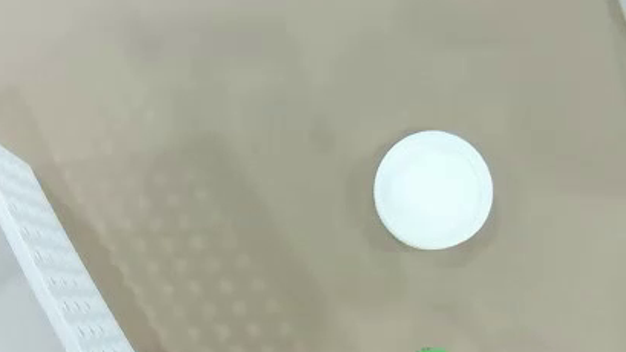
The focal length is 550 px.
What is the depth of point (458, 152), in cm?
24.2
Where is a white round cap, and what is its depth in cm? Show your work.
Position in the image: (433, 184)
Opposite edges: (433, 130), (433, 248)
Size in pixels = 248 − 130 = 118 px
Physical size ≈ 5.4 cm
Depth = focal length × physical size / size in pixels = 550 × 5.4 / 118 = 25.2 cm
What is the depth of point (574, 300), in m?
0.236
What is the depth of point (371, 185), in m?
0.252
